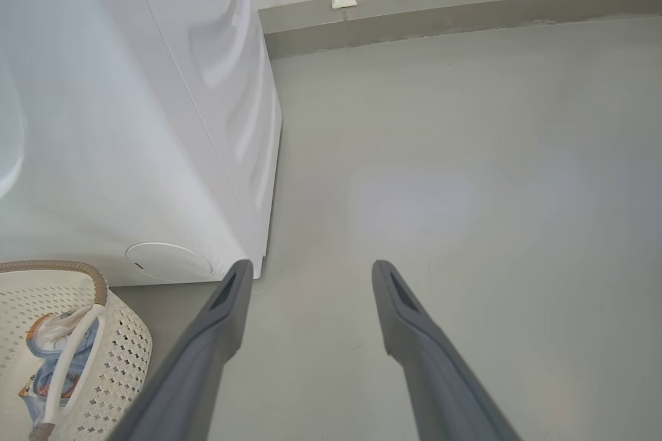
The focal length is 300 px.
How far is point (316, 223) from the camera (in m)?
0.499
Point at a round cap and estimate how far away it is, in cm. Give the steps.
Pixel: (168, 261)
Edge pixels: (125, 254), (212, 271)
Apparent size = sqrt((212 - 125)**2 + (271 - 254)**2) = 89 px
Real size ~ 10.8 cm
Distance from the camera = focal length * real size / apparent size = 300 * 10.8 / 89 = 36.4 cm
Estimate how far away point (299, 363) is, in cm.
36.6
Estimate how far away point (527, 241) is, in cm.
41.5
